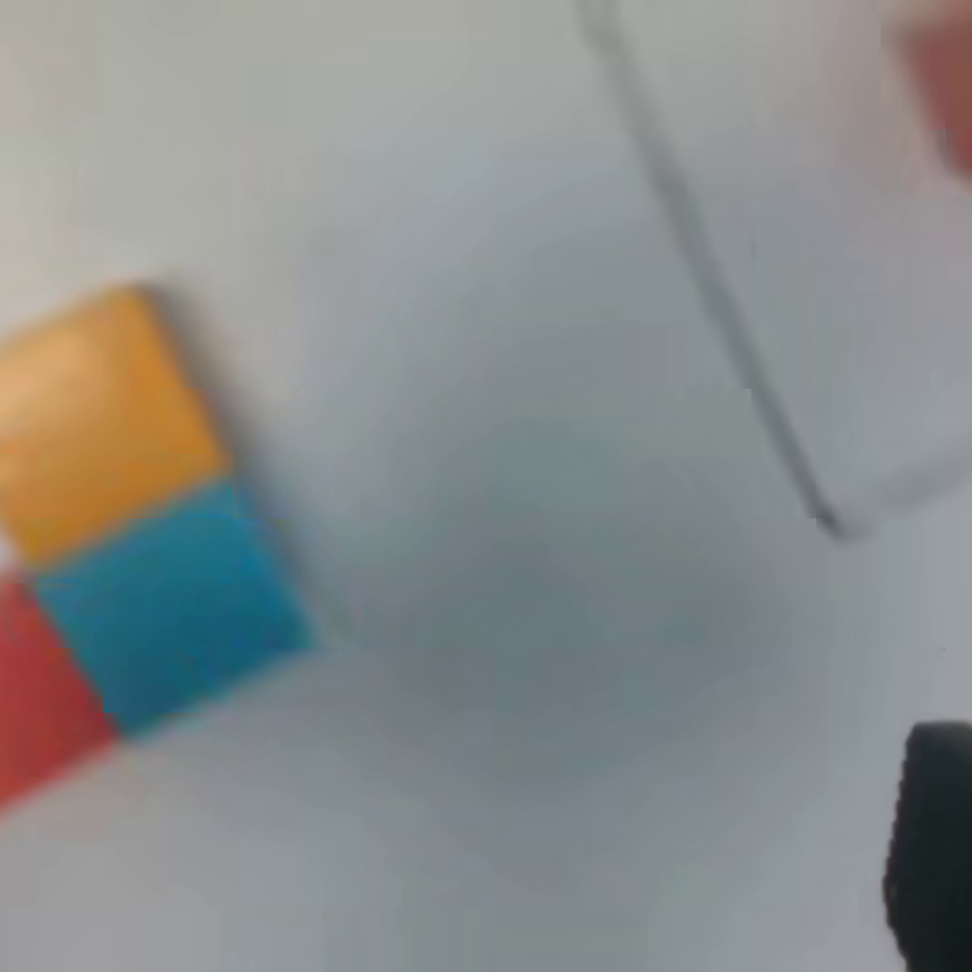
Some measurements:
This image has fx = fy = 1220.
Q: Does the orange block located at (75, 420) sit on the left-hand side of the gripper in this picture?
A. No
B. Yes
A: B
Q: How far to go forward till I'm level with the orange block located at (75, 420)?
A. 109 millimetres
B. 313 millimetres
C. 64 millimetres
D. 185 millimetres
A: A
